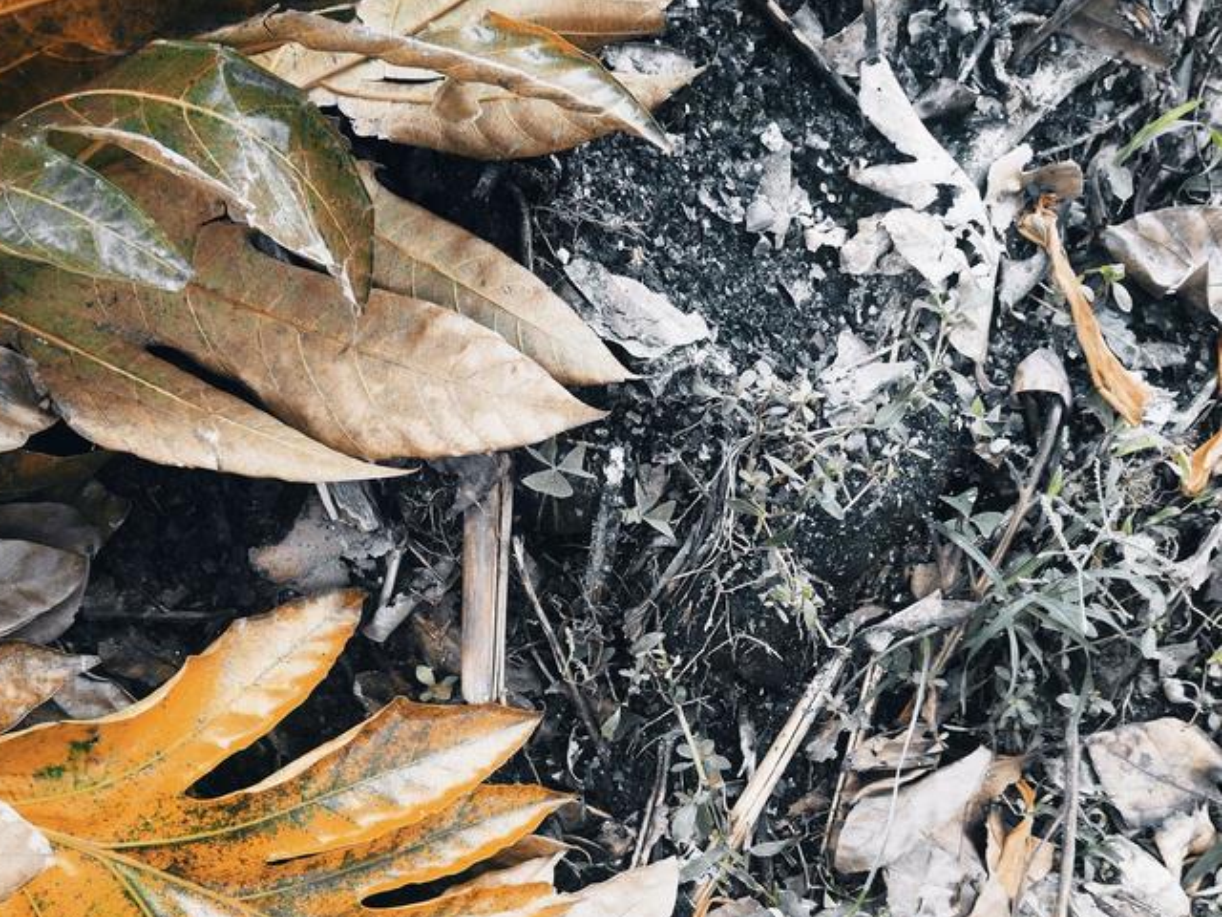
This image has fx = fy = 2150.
<question>Measure the thin twig at [1066, 885] to the wooden stick at [485, 589], straight line. Measure in mm.</question>
<answer>258</answer>
<question>Measure how far the spot at pixel [1079, 715] and the spot at pixel [159, 591] are from each other. Measure in mm.</question>
<answer>364</answer>
<question>Give an estimate of the distance between the spot at pixel [1133, 524] and the spot at pixel [934, 782]. Measure in mm.</question>
<answer>130</answer>
<question>How far does the wooden stick at [485, 589] lie from the point of view of this shot (mm)?</question>
<answer>814</answer>
